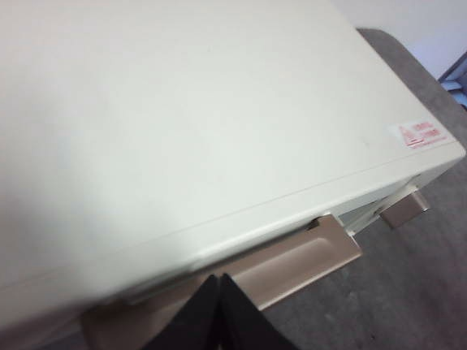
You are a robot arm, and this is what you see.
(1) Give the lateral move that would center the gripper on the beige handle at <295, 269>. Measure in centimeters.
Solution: 3.4 cm right.
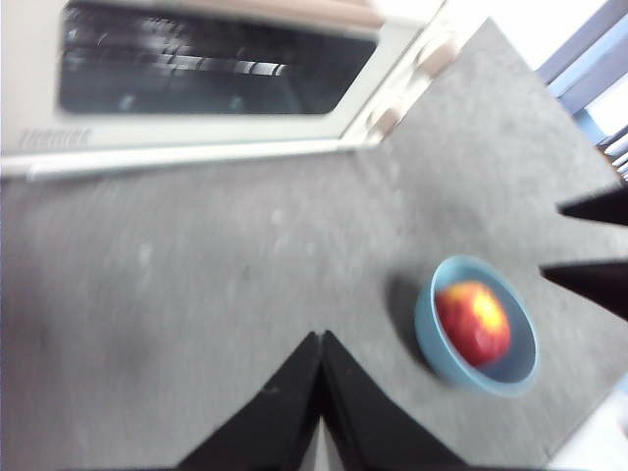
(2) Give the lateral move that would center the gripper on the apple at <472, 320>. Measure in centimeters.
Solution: 12.8 cm right.
